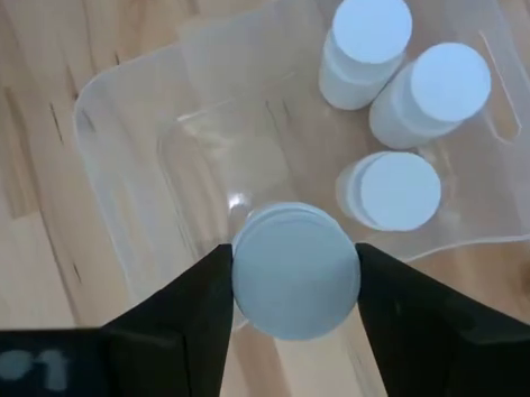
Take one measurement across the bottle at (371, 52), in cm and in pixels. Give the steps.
Real size: about 3.6 cm
Endpoints: (326, 38), (401, 62)
Size in the image = sqrt((401 - 326)^2 + (62 - 38)^2) = 79 px
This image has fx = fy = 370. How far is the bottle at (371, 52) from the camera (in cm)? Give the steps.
Depth = focal length * real size / size in the image = 370 * 3.6 / 79 = 16.9 cm
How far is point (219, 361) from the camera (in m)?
0.09
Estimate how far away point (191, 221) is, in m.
0.24
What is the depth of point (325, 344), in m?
0.24
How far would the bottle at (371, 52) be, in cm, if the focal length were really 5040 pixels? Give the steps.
Depth = focal length * real size / size in the image = 5040 * 3.6 / 79 = 229.7 cm
